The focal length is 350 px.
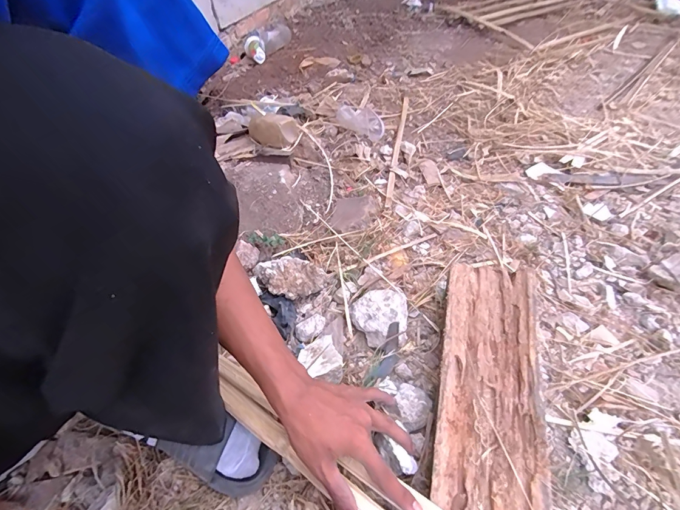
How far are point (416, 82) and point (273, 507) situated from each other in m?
1.137

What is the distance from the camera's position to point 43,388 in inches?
8.36

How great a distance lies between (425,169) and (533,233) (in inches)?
10.45

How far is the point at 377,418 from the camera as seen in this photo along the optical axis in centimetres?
38.8

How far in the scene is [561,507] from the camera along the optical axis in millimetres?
382

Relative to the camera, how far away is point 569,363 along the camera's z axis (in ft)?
1.582

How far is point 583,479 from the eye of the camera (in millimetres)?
393

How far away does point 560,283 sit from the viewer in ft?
1.866

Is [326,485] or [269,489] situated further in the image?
[269,489]

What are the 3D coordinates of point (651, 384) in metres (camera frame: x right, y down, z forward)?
(0.409, 0.169, 0.466)

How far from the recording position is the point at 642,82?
1.035 meters

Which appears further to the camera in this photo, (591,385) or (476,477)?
(591,385)

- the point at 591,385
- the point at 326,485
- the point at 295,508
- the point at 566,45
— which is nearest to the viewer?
the point at 326,485

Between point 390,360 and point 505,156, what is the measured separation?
0.556 metres

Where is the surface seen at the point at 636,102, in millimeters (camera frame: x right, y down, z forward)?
(795, -409, 951)

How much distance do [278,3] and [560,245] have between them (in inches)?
63.50

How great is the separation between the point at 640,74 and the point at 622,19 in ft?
1.798

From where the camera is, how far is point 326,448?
341 millimetres

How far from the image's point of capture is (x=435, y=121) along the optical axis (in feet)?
3.085

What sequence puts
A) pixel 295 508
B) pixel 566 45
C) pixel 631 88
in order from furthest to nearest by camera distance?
pixel 566 45, pixel 631 88, pixel 295 508

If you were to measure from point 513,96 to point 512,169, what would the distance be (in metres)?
0.295

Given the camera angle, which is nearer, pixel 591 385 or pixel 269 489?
pixel 269 489

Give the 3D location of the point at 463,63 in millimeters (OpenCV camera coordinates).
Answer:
(426, -660, 1222)
